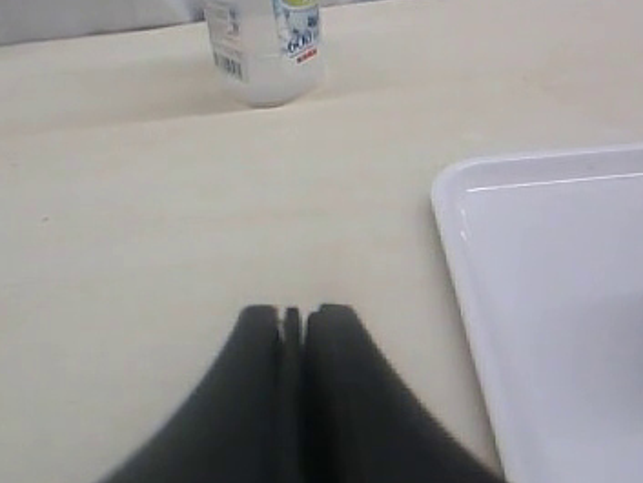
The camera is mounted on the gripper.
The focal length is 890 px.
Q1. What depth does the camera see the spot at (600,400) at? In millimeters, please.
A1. 357 mm

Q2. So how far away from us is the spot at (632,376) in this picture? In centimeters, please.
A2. 36.6 cm

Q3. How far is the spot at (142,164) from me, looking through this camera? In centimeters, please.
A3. 51.7 cm

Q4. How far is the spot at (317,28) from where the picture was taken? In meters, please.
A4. 0.553 m

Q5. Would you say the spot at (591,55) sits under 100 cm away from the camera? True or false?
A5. True

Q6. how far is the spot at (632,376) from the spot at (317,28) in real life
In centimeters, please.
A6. 29.3 cm

